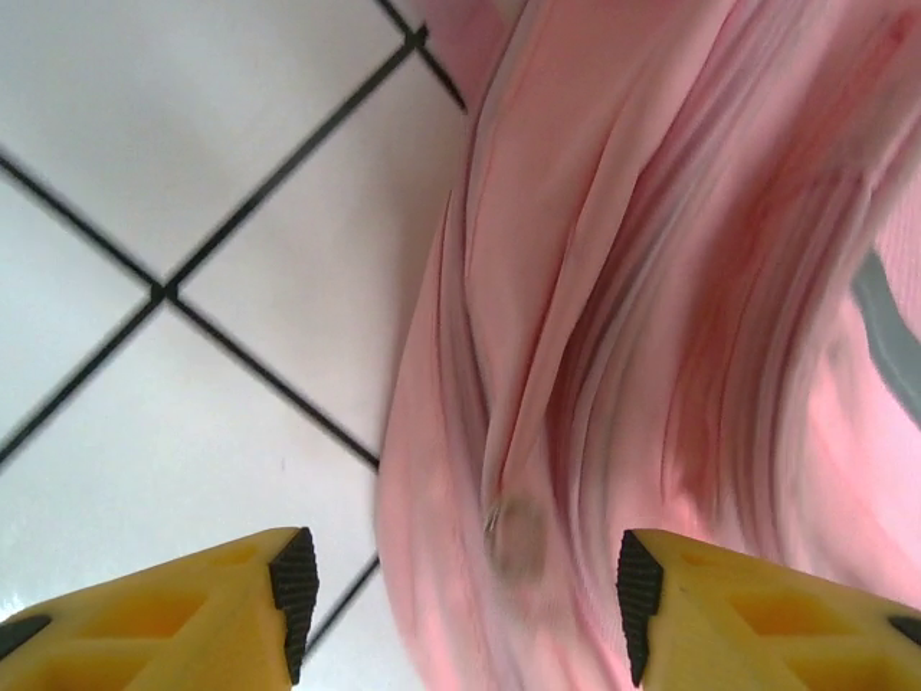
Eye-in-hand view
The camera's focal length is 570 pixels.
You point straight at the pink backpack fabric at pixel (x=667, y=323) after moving 1.8 inches to the right and 0.8 inches up.
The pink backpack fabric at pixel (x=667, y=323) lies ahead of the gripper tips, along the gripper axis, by 1.9 inches.
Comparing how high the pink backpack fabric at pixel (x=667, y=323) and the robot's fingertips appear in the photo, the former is higher.
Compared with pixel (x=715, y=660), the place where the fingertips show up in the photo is higher.
